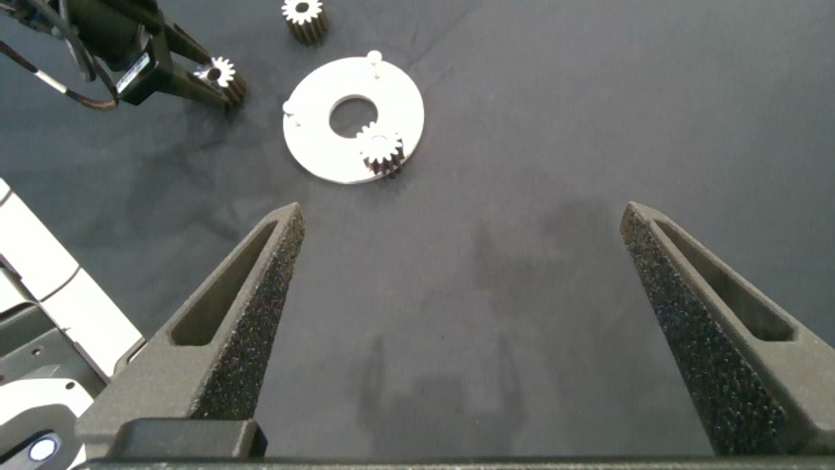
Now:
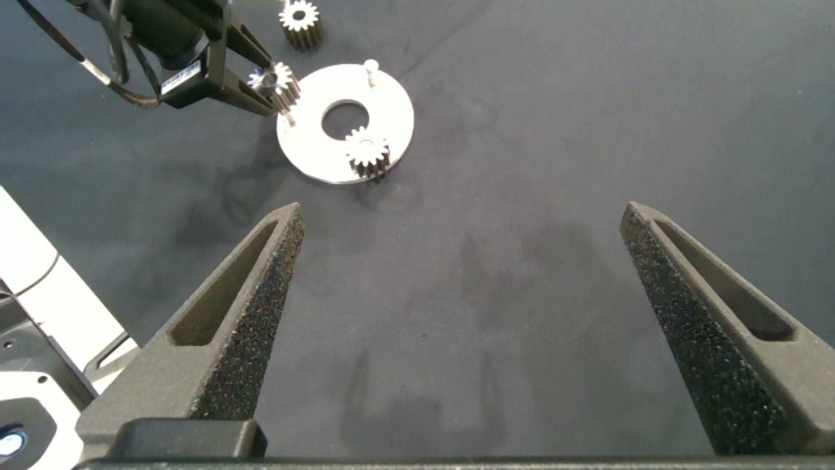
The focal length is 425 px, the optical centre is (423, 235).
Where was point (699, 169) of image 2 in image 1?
[730, 152]
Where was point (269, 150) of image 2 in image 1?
[276, 152]
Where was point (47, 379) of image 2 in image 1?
[75, 385]
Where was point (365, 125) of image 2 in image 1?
[375, 121]
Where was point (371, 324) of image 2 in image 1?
[387, 326]
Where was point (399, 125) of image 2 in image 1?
[409, 119]
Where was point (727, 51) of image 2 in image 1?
[760, 21]
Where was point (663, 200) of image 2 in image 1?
[690, 187]
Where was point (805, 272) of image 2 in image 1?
out of view
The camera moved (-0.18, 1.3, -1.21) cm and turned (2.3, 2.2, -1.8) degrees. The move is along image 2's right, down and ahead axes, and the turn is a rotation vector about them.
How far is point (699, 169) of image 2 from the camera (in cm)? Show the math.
In image 1: (730, 152)
Lens distortion: small
Corrected for the turn = (730, 152) rotated by (-2.3, -2.2, 1.8) degrees = (706, 181)
Parallax in y = 181 - 169 = 12 px
Pixels from centre = 181 - 235 = -54 px
Depth = (focal length * move down - pixels from centre * move ahead) / parallax = (425 * 1.3 - (-54) * (-1.21)) / 12 = (552.5 - 65.34) / 12 = 487.16 / 12 = 40.6 cm
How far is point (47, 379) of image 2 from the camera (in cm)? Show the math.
In image 1: (75, 385)
Lens distortion: small
Corrected for the turn = (75, 385) rotated by (-2.3, -2.2, 1.8) degrees = (36, 398)
Parallax in y = 398 - 379 = 19 px
Pixels from centre = 398 - 235 = 163 px
Depth = (focal length * move down - pixels from centre * move ahead) / parallax = (425 * 1.3 - 163 * (-1.21)) / 19 = (552.5 - (-197.23)) / 19 = 749.73 / 19 = 39.5 cm
